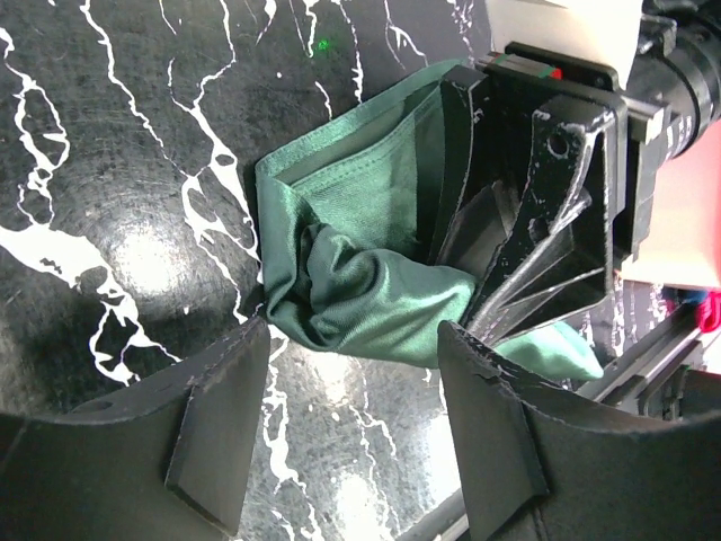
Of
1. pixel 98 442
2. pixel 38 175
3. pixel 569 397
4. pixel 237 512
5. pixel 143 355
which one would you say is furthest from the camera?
pixel 143 355

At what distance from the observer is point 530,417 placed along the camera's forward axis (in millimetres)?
75

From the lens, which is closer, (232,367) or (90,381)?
(232,367)

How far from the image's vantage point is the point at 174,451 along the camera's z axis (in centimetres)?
6.9

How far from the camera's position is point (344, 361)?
0.20 meters

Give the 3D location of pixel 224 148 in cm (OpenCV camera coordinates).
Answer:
(-5.2, -4.8, 16.5)

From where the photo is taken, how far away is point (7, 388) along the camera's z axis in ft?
0.42

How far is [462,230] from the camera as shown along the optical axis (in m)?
0.20

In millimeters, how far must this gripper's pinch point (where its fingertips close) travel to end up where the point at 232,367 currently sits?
55

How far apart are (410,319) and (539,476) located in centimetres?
10.7

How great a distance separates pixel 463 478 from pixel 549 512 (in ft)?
0.16

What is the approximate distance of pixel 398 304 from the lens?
0.17 m

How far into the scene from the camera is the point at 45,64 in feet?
0.42

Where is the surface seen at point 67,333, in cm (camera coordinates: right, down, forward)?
(-9.2, 1.8, 13.5)

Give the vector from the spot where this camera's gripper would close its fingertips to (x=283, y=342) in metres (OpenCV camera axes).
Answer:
(-0.031, 0.009, 0.035)

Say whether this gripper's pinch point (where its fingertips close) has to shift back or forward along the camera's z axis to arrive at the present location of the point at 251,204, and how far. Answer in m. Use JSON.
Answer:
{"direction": "forward", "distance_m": 0.023}

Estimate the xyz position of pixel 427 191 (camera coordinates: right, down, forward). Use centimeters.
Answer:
(3.3, -4.2, 22.3)

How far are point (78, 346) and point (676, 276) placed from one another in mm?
398

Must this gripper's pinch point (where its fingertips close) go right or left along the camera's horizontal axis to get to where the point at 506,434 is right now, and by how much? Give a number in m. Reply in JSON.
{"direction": "right", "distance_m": 0.030}

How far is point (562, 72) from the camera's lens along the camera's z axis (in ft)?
0.50

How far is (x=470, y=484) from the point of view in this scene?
11.0cm

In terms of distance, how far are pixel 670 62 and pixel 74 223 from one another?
221 millimetres

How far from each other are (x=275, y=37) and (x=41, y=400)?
15.4 cm

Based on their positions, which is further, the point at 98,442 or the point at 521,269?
the point at 521,269

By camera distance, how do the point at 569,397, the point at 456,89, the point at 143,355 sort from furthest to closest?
the point at 456,89 > the point at 143,355 > the point at 569,397

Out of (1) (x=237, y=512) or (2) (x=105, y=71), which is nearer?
(1) (x=237, y=512)
